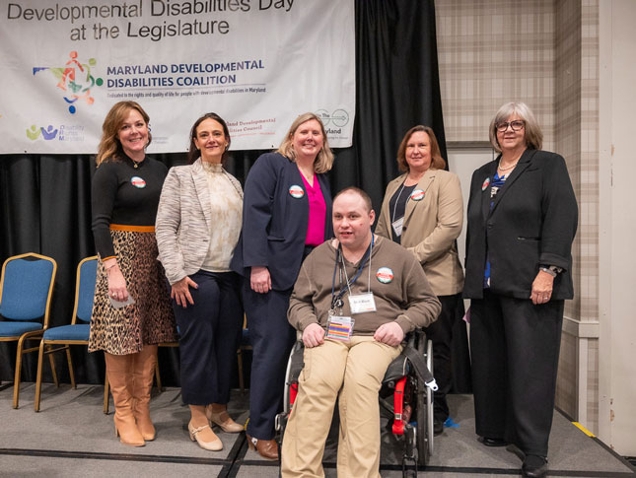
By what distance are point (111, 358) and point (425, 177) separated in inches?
70.0

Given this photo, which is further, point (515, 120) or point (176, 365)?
point (176, 365)

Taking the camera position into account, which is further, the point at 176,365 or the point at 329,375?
the point at 176,365

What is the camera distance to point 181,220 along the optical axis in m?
2.12

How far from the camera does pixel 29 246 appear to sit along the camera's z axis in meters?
3.35

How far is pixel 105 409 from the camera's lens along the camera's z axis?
105 inches

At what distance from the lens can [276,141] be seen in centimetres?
308

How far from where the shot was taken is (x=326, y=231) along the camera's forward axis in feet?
7.13

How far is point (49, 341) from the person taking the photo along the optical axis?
2.78 metres

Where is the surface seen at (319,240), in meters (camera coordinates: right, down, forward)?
(0.01, 0.01, 2.14)

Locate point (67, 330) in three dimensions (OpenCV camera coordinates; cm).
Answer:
(-154, 56, 280)

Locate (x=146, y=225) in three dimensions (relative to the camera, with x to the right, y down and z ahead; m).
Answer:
(-0.84, -0.07, 2.23)

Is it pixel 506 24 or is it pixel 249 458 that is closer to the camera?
pixel 249 458

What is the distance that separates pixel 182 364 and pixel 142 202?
81 centimetres

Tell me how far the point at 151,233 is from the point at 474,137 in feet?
7.30

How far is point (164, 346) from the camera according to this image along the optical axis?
3.16 m

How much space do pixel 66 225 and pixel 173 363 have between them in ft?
4.15

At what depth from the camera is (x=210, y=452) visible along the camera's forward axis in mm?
2135

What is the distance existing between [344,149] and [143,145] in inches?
54.0

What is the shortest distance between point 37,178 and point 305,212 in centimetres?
241

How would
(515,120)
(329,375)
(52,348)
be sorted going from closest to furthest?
(329,375), (515,120), (52,348)

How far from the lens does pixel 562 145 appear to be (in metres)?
3.03

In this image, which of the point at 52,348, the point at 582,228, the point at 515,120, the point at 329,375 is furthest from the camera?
the point at 52,348
